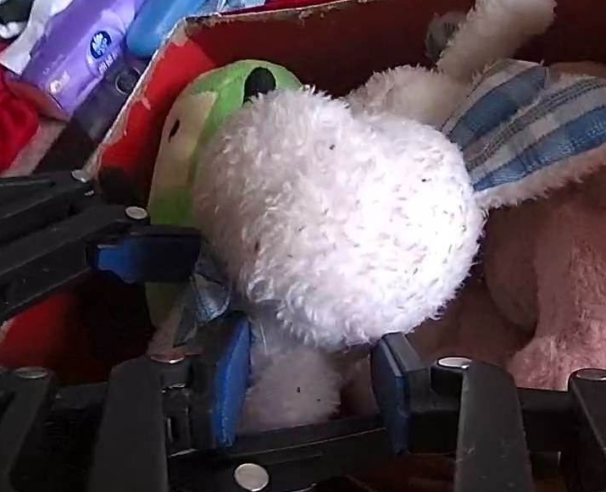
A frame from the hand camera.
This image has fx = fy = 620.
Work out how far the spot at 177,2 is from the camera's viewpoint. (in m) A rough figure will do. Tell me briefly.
The range from the camera to the spot at 177,2 is 0.58 meters.
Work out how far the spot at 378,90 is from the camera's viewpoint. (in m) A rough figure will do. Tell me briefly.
The range from the camera to the spot at 378,90 is 0.21 meters.
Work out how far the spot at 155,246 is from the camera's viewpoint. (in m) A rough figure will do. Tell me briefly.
The range from the camera to the spot at 155,246 is 0.19 meters.
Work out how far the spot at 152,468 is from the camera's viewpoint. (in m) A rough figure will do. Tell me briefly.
The range from the camera to the spot at 152,468 is 0.07 meters.
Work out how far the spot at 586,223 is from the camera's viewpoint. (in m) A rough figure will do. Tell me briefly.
The range from the camera to the spot at 586,223 is 0.16 meters.
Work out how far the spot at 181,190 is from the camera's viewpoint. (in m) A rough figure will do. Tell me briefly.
The range from the camera to the spot at 181,190 is 0.23 meters.
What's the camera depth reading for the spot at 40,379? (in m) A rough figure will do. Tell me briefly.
The distance from the camera to the spot at 40,379 is 0.09 meters.
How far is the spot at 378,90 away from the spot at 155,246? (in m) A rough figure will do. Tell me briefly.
Between the spot at 378,90 and the spot at 155,246, the distance is 0.09 meters.
